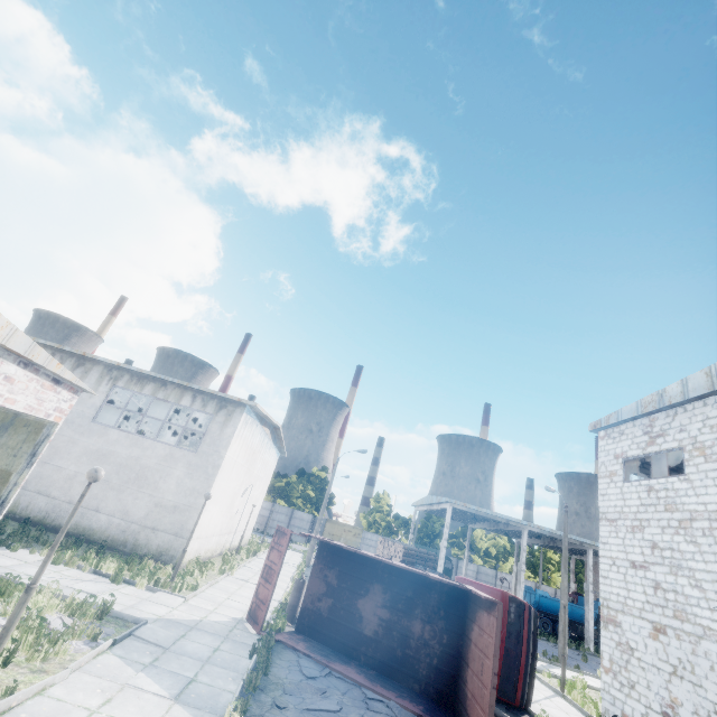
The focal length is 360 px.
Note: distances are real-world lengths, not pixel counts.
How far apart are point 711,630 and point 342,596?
36.1ft

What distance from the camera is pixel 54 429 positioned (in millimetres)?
5082

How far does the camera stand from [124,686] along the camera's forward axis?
6824 millimetres

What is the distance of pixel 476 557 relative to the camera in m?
55.9

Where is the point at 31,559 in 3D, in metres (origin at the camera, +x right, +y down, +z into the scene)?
(-10.81, 6.66, 11.87)

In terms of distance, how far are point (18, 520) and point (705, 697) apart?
25.8m

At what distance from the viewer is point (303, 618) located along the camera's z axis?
1248 centimetres

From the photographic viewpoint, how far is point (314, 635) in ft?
39.6

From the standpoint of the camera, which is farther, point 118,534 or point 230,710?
point 118,534

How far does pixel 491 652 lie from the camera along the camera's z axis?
27.6 ft

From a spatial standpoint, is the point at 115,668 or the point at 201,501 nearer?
the point at 115,668

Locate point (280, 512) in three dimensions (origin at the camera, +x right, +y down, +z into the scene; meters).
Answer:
(-10.28, 20.33, 47.31)

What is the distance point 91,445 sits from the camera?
1761 centimetres

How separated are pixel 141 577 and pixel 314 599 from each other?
6241 millimetres

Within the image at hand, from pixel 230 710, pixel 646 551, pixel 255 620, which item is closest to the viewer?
pixel 230 710

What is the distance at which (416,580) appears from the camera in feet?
38.3

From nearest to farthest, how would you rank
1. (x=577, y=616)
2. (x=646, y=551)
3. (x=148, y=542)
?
(x=646, y=551) → (x=148, y=542) → (x=577, y=616)

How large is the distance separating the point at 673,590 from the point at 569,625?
26798mm

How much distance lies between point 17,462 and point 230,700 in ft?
21.3

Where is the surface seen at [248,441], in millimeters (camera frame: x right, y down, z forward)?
(-6618, 5005, 21500)

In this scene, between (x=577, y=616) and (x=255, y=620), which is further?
(x=577, y=616)

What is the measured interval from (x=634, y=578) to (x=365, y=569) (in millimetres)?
10104

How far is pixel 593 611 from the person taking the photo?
30.1m
